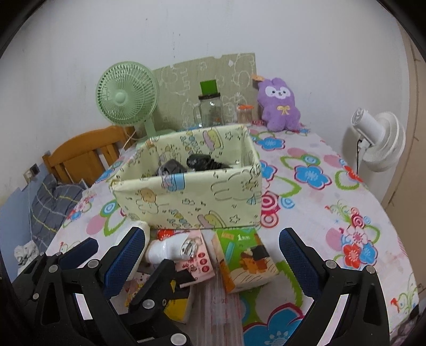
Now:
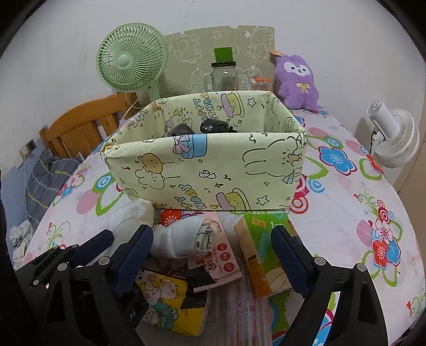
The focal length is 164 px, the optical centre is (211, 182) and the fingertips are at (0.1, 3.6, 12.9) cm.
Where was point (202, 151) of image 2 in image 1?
[182, 186]
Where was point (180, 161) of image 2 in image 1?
[168, 193]
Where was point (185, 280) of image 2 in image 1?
[174, 280]
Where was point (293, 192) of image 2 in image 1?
[259, 211]
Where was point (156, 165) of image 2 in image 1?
[151, 196]
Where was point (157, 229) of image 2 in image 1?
[154, 243]
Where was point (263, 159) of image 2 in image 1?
[226, 188]
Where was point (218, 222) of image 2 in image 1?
[201, 237]
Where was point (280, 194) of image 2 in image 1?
[248, 213]
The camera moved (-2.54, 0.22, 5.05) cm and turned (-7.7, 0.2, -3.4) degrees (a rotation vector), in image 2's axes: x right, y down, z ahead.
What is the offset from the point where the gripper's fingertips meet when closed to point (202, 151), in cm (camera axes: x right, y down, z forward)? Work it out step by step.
Match in image 1: (182, 186)
Lens distortion: small
Without the rotation = (182, 186) rotated by (7.7, -0.2, 3.4) degrees = (182, 162)
Shift in x = 182 − 202 = -20 px
Pixels from centre = 182 − 211 = -29 px
Depth = (focal length × move right − pixels from centre × move ahead) / shift = (164 × (-2.54) − (-29) × 5.05) / (-20) = (-416.56 − (-146.45)) / (-20) = -270.11 / (-20) = 13.5 cm
Right of the camera = (x − centre x) × depth / focal length = (202 − 211) × 13.5 / 164 = -0.7 cm
Down from the camera = (y − centre y) × depth / focal length = (151 − 182) × 13.5 / 164 = -2.6 cm
Offset = (right, down, depth) − fingertips = (-0.7, -2.6, 13.5) − (0.1, 3.6, 12.9) = (-0.8, -6.2, 0.6) cm
If I closed now, would that point be between the fingertips? no
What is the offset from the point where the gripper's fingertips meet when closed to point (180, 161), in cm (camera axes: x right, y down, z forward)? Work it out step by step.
Match in image 1: (168, 193)
Lens distortion: too large to triangulate
Depth ≈ 13.7 cm
Right of the camera = (x − centre x) × depth / focal length = (180 − 211) × 13.7 / 164 = -2.6 cm
Down from the camera = (y − centre y) × depth / focal length = (161 − 182) × 13.7 / 164 = -1.8 cm
Offset = (right, down, depth) − fingertips = (-2.6, -1.8, 13.7) − (0.1, 3.6, 12.9) = (-2.7, -5.4, 0.8) cm
If I closed now, would that point be between the fingertips? no
